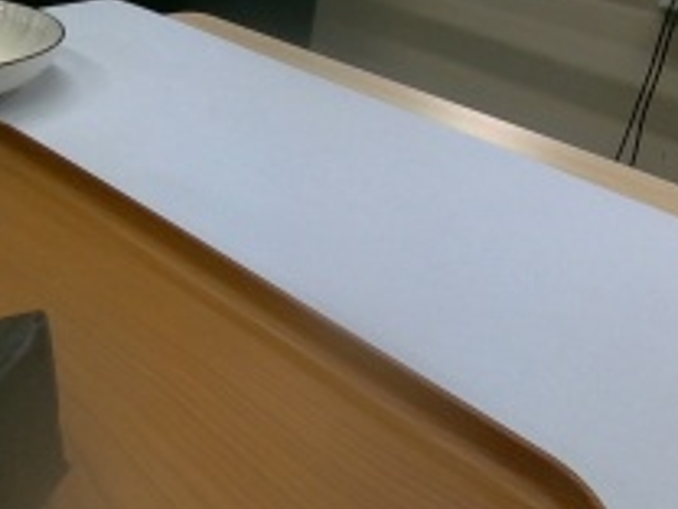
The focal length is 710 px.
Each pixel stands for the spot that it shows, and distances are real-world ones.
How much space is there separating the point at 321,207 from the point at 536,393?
0.491ft

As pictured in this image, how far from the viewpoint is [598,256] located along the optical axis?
34.7 centimetres

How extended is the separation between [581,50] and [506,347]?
4.184ft

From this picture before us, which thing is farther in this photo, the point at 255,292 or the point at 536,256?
the point at 536,256

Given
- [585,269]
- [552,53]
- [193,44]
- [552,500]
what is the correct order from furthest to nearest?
[552,53]
[193,44]
[585,269]
[552,500]

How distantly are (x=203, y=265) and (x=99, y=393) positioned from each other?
0.079 meters

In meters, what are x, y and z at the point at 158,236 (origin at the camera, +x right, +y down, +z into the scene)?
(-0.078, -0.007, 0.303)

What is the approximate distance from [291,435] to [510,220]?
0.197 metres

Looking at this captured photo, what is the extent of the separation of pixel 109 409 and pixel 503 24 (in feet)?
4.670

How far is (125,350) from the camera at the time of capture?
0.799 ft

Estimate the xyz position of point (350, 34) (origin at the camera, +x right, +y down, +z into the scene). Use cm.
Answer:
(2.5, -52.1, 171.6)

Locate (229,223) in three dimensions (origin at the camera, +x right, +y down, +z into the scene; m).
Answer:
(-0.052, -0.014, 0.333)

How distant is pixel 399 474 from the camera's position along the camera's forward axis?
21.1 centimetres

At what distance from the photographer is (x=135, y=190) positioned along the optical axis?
0.352 metres

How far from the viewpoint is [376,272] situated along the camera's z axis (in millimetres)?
313

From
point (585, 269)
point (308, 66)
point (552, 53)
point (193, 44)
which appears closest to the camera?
point (585, 269)

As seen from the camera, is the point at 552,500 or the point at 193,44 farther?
the point at 193,44

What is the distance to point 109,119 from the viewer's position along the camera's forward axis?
0.424 m

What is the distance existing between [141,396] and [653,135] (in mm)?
1369

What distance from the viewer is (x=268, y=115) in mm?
455

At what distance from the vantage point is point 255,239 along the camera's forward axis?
32.5 cm

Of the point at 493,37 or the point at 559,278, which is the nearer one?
the point at 559,278

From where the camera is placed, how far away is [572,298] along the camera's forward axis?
312 mm
